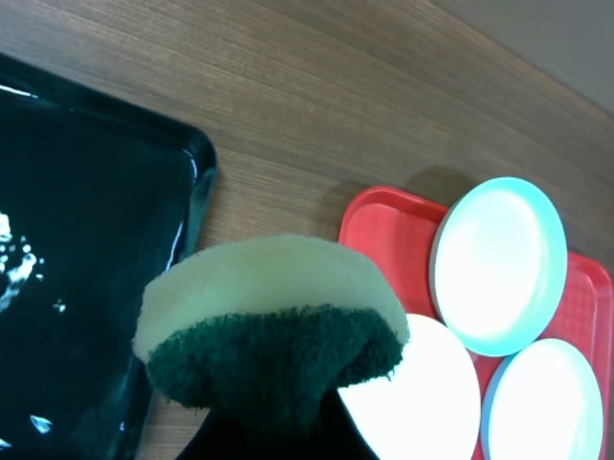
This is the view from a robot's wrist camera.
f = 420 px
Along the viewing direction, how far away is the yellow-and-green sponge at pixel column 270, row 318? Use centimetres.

6.1 centimeters

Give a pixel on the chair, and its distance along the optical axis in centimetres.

not visible

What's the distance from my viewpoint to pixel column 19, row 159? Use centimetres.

27.7 centimeters

